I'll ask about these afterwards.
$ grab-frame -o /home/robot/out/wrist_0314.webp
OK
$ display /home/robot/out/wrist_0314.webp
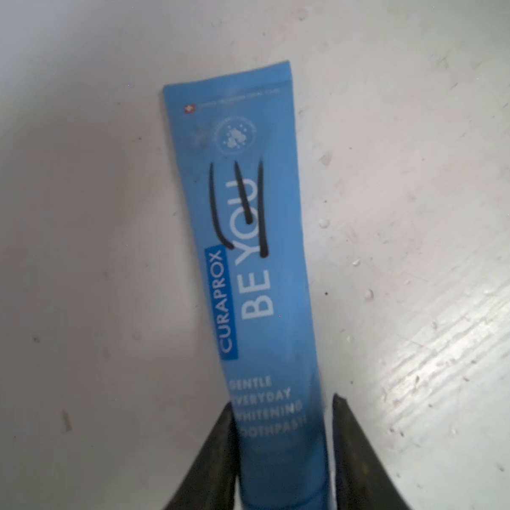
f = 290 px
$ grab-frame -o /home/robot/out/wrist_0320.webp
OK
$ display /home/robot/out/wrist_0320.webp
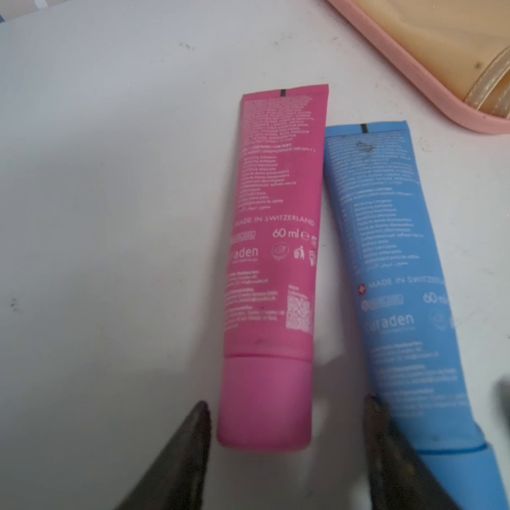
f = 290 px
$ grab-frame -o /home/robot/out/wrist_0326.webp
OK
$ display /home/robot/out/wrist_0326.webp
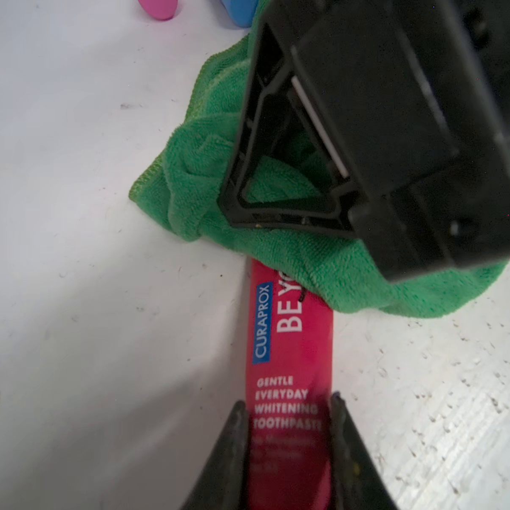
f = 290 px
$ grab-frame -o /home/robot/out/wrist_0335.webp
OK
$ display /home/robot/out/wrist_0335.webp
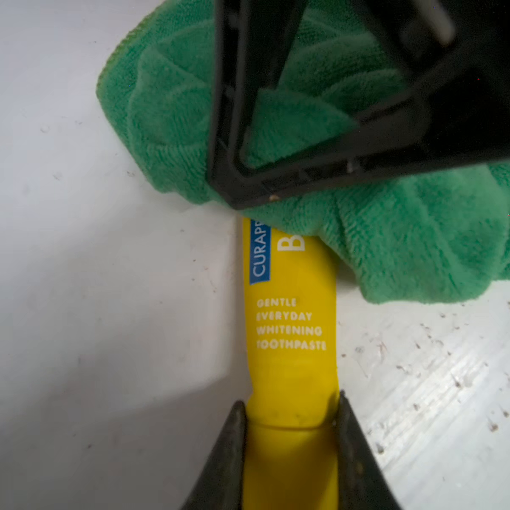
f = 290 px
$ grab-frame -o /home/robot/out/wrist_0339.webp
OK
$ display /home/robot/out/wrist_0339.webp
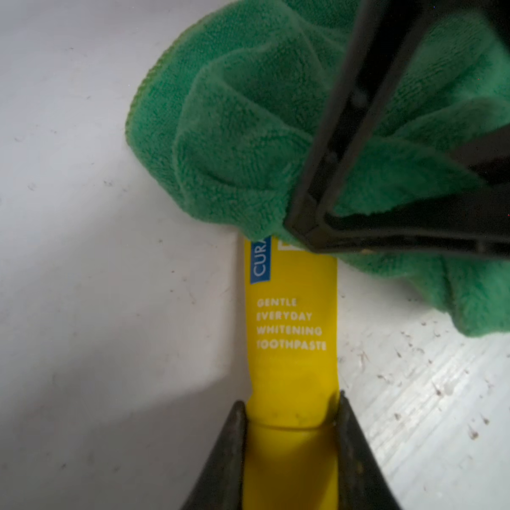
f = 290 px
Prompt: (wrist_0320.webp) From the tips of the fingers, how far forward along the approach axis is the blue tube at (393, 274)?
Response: 2.3 centimetres

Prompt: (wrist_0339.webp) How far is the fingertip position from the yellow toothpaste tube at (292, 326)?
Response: 2.9 centimetres

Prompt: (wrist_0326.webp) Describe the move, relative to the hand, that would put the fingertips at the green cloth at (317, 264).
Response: right 1.3 centimetres, up 3.6 centimetres and forward 3.0 centimetres

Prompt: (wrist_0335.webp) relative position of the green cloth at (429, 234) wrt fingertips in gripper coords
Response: right 3.9 centimetres, up 5.7 centimetres and forward 0.8 centimetres

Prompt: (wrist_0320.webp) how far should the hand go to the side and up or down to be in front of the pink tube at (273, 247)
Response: left 0.4 centimetres and up 4.3 centimetres

